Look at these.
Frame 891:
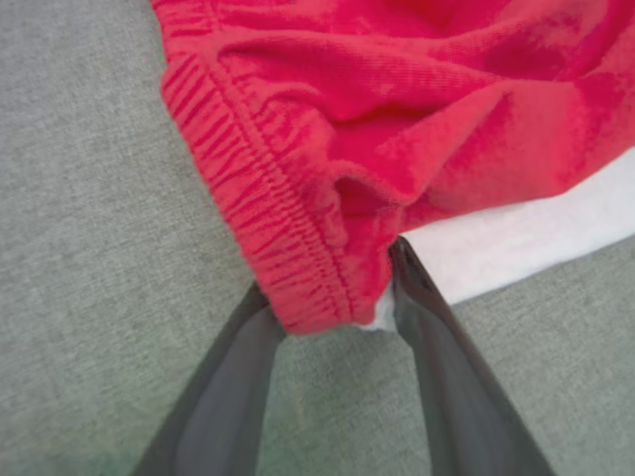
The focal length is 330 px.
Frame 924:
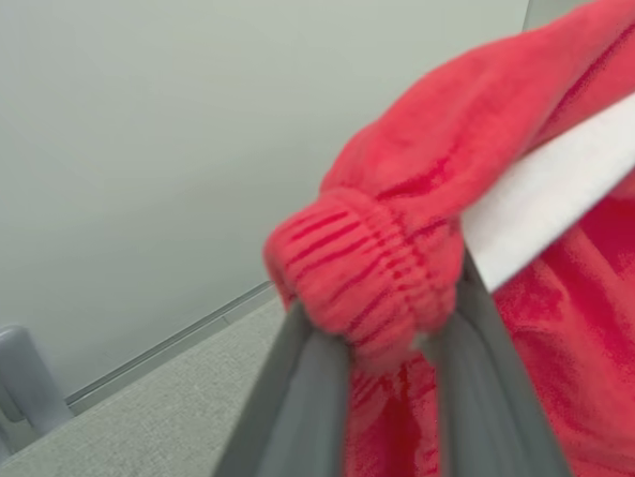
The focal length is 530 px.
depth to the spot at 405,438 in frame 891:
9cm.
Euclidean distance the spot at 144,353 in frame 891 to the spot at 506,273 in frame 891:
11cm.
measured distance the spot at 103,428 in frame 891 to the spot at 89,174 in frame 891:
7cm.
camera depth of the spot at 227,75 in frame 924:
62cm.
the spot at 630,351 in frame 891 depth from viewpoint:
11cm.
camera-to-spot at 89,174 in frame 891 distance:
10cm.
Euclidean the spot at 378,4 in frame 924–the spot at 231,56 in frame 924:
24cm.
